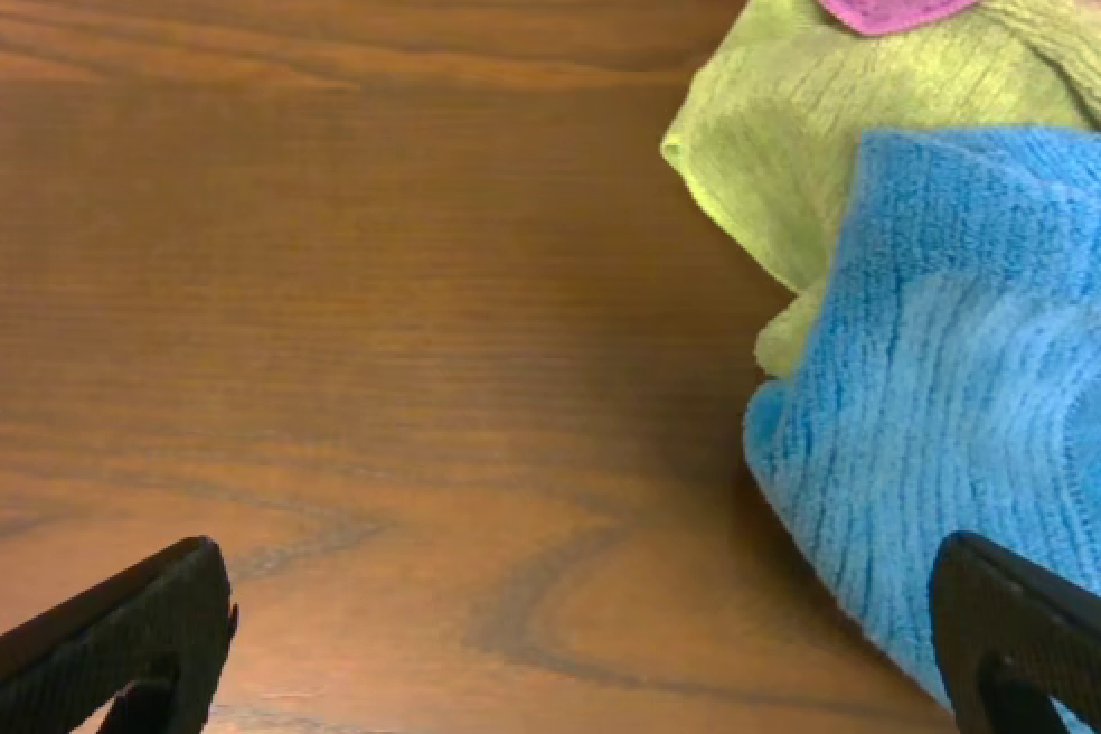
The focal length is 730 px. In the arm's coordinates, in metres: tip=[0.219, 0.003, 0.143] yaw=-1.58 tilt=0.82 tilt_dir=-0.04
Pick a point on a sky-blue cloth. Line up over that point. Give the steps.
Sky-blue cloth: pixel (1005, 406)
Going straight down, the gripper lands at: (555, 614)
Offset right in the image ≈ 0.142 m
Offset up in the image ≈ 0.061 m
Image right, in the arm's axes = (cos(yaw), sin(yaw)) = (cos(-1.58), sin(-1.58)) = (-0.009, -1.000)
Image up, in the arm's axes = (-sin(yaw), cos(yaw)) = (1.000, -0.009)
Move = offset right * image right + offset up * image up = 0.142 * (-0.009, -1.000) + 0.061 * (1.000, -0.009) = (0.060, -0.143) m
Goal = tip + move = (0.219, 0.003) + (0.060, -0.143) = (0.279, -0.140) m
Distance to move = sqrt(0.060^2 + (-0.143)^2) = 0.155 m
Lined up to begin with (within 0.02 m)? 0.155 >= 0.02, so no
